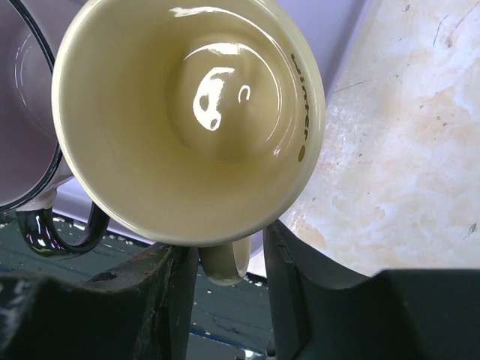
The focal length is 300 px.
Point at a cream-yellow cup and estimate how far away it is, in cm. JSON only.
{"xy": [189, 101], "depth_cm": 12.8}
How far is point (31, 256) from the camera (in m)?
0.220
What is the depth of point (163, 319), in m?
0.075
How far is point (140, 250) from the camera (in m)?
0.213
